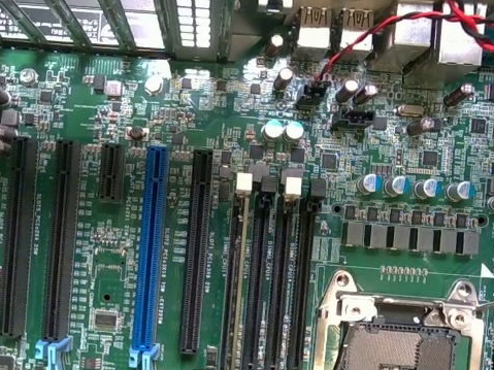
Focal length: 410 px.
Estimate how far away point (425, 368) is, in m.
0.185
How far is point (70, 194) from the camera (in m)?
0.186
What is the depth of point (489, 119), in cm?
18.6
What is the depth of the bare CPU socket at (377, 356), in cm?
19.0
